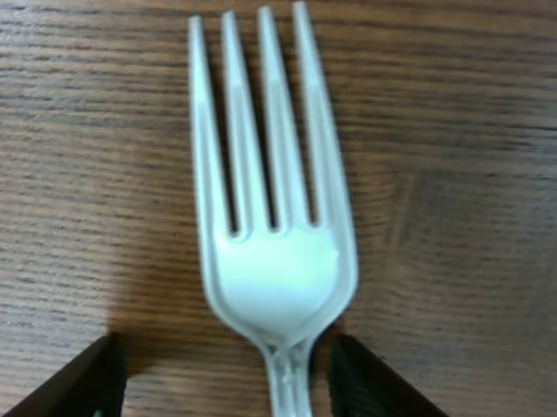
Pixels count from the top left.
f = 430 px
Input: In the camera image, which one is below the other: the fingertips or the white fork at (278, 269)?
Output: the fingertips
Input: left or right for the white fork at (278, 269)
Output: right
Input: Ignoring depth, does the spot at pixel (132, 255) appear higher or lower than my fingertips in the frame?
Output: higher
